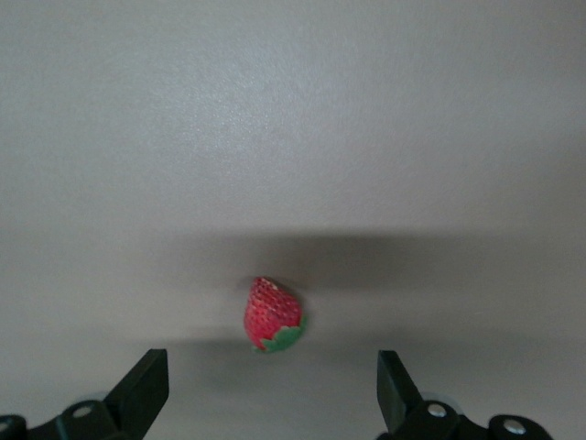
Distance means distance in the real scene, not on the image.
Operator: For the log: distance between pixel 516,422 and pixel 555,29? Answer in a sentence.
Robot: It's about 0.177 m.
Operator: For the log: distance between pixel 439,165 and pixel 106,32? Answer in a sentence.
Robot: It's about 0.178 m.
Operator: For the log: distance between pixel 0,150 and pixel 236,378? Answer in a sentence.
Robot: It's about 0.173 m.
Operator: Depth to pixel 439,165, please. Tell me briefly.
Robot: Approximately 0.179 m.
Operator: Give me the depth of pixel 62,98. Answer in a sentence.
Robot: It's 0.178 m away.
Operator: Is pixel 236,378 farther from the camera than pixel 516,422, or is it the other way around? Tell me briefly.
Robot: Probably pixel 236,378.
